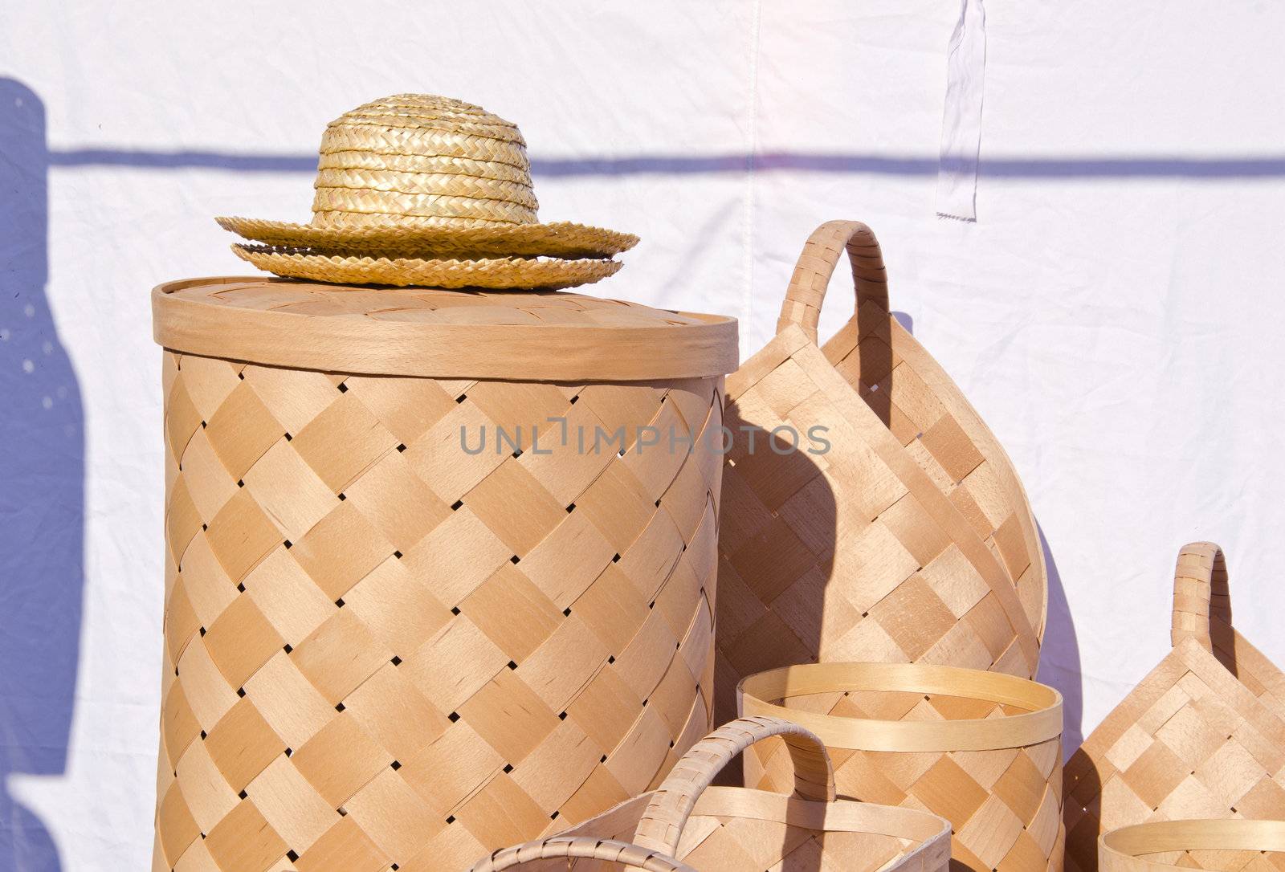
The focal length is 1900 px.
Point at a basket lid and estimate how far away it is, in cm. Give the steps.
Position in the image: (440, 333)
Edge pixels: (152, 312), (732, 348)
Size in pixels = sqrt((732 - 152)^2 + (348 - 312)^2) = 581 px
Actual size: about 41.3 cm
Distance from the camera = focal length * actual size / size in pixels = 1900 * 41.3 / 581 = 135.1 cm
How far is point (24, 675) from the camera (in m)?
2.15
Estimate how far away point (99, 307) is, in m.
2.11
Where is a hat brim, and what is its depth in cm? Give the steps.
Position in the image: (438, 240)
Edge pixels: (218, 225), (635, 244)
Size in pixels = sqrt((635 - 218)^2 + (244 - 225)^2) = 417 px
Actual size: about 32.0 cm
Distance from the camera = focal length * actual size / size in pixels = 1900 * 32.0 / 417 = 145.8 cm
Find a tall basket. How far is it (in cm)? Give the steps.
Position in the image: (867, 499)
Edge pixels: (806, 244), (910, 660)
Size in pixels = sqrt((910 - 806)^2 + (660 - 244)^2) = 429 px
Actual size: about 38.0 cm
Distance from the camera = focal length * actual size / size in pixels = 1900 * 38.0 / 429 = 168.3 cm
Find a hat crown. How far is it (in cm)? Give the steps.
Position in the image: (423, 166)
Edge pixels: (318, 163), (528, 169)
Size in pixels = sqrt((528 - 318)^2 + (169 - 163)^2) = 210 px
Actual size: about 16.5 cm
Distance from the camera = focal length * actual size / size in pixels = 1900 * 16.5 / 210 = 149.3 cm
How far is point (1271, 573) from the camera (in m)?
2.08
